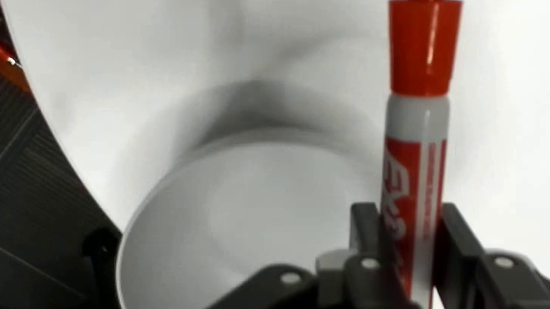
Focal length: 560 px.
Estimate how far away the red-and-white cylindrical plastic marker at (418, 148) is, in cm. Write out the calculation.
Physical size ≈ 1.6 cm
Edges: (384, 145), (446, 151)
Apparent size = sqrt((446 - 384)^2 + (151 - 145)^2) = 62 px
Depth = focal length * physical size / apparent size = 560 * 1.6 / 62 = 14.5 cm
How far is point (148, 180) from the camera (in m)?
0.342
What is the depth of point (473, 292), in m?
0.133
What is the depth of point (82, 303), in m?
1.317
